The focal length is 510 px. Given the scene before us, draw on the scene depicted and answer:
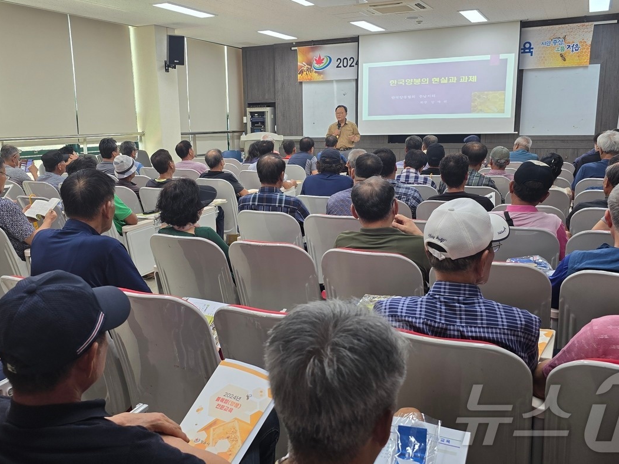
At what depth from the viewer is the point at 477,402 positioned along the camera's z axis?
4.81 ft

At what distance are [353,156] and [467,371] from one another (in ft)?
15.4

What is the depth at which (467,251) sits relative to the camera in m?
1.65

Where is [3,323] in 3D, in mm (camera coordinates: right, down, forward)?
(-623, 187, 1004)

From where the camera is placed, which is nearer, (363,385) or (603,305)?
(363,385)

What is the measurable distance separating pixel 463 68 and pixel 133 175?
810cm

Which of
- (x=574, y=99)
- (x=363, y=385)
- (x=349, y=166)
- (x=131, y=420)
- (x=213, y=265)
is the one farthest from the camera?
(x=574, y=99)

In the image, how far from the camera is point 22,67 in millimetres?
8520

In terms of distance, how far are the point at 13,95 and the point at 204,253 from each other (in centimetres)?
761

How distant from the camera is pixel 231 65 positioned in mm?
13630

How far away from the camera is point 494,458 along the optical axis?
1.52 m

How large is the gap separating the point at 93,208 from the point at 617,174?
11.4 ft

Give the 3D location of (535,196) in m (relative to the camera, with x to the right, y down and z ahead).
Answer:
(1.42, -0.22, 3.32)

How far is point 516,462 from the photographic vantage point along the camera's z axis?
59.7 inches

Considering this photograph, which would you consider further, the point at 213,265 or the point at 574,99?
the point at 574,99

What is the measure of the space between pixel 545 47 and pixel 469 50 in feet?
4.74

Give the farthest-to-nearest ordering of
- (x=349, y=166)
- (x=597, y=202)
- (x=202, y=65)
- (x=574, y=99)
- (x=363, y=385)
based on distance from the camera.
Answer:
(x=202, y=65) → (x=574, y=99) → (x=349, y=166) → (x=597, y=202) → (x=363, y=385)

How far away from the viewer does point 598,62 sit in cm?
1031

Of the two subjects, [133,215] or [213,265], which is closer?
[213,265]

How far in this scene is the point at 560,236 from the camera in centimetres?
316

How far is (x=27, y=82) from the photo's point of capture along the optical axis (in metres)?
8.63

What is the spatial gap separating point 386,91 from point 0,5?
788 centimetres

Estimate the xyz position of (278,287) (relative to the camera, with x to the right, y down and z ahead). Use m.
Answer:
(-0.17, 0.31, 2.85)
